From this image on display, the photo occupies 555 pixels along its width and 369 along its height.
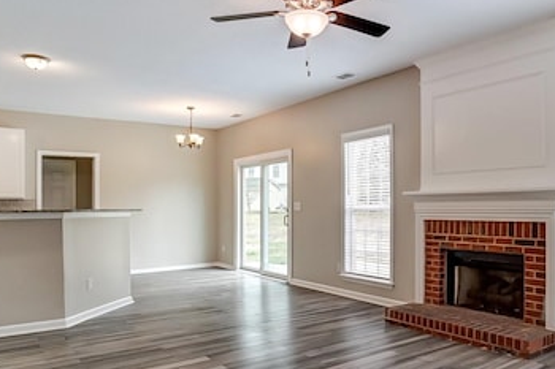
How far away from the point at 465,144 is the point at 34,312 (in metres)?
4.53

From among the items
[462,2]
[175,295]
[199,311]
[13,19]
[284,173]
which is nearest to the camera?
[462,2]

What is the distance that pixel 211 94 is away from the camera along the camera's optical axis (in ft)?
22.8

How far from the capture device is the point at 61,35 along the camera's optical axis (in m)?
4.83

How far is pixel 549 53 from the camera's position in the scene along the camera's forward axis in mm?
4017

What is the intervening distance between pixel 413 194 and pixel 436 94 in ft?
3.56

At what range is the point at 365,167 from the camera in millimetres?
6099

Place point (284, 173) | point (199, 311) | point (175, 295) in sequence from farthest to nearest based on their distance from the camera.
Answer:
1. point (284, 173)
2. point (175, 295)
3. point (199, 311)

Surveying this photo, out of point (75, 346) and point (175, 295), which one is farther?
point (175, 295)

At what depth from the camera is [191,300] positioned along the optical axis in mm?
6247

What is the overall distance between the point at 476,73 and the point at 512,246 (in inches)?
67.6

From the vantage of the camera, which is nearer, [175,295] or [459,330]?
[459,330]

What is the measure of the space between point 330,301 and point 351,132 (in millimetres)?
2221

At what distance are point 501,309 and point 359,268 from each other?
80.7 inches

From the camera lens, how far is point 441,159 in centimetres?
494

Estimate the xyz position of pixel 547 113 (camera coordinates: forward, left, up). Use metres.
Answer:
(4.00, -2.36, 0.62)

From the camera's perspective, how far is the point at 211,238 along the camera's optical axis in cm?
983

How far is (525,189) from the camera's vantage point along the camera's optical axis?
4.00 meters

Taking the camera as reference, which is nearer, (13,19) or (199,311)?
(13,19)

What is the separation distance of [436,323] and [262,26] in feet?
10.1

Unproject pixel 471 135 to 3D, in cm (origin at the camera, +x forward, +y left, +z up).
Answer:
(463, -194, 48)

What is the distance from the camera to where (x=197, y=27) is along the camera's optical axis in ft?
14.6

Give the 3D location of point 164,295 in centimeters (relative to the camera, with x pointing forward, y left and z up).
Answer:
(662, 151, -152)
